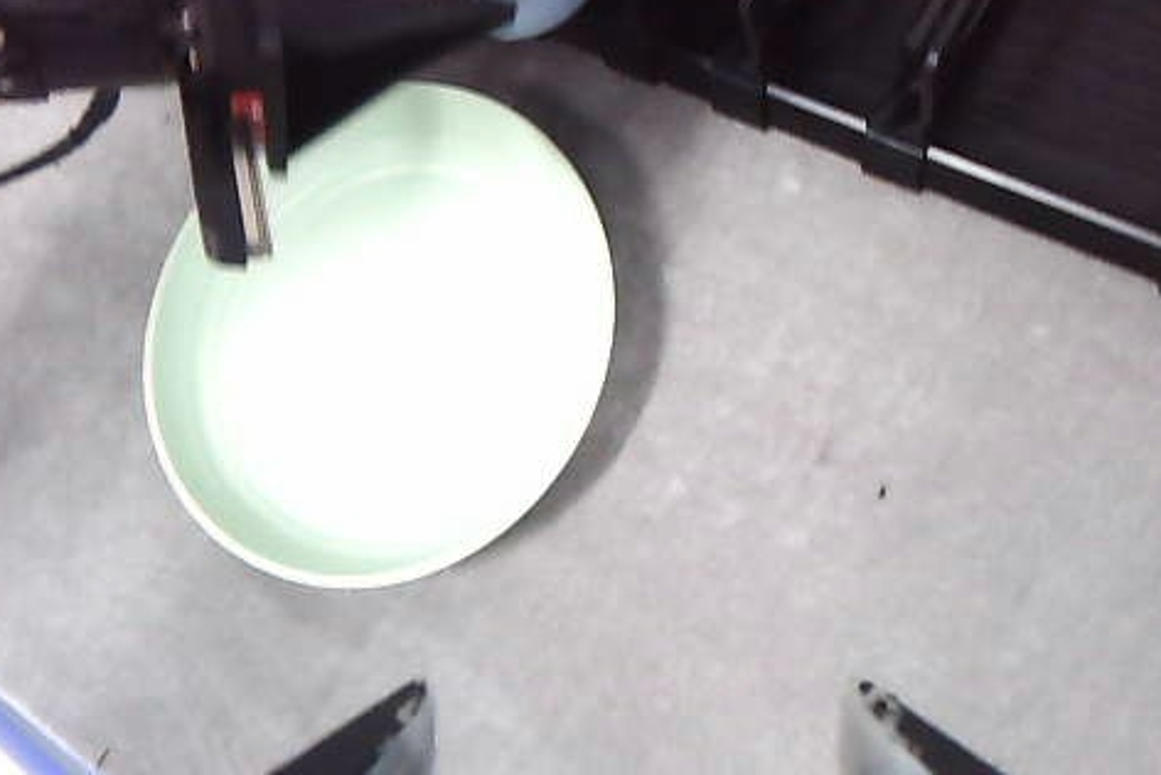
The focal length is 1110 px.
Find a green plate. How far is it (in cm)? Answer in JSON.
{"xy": [367, 399], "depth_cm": 45.1}
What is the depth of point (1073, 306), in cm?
38.4
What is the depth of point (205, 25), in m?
0.30
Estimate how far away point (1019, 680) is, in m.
0.37
